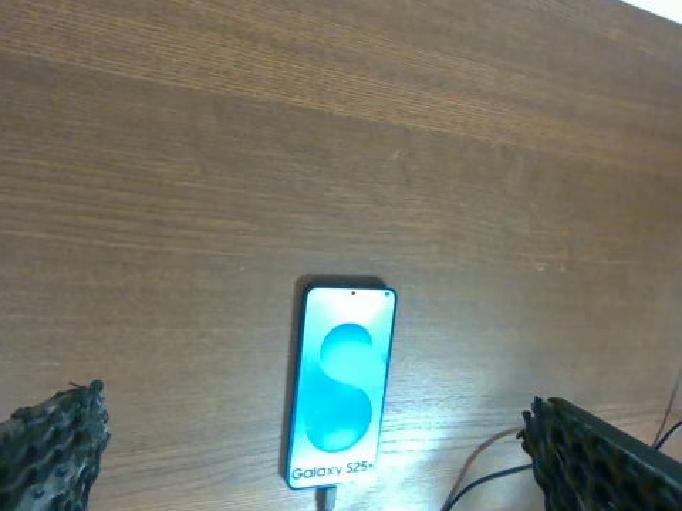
### In which lateral direction, left or right, does the phone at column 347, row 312 sit relative to the gripper? Reply in plain English.
Relative to the gripper, the phone is on the right.

### gripper pushed 21 in where it points... still short of the phone?
Nope.

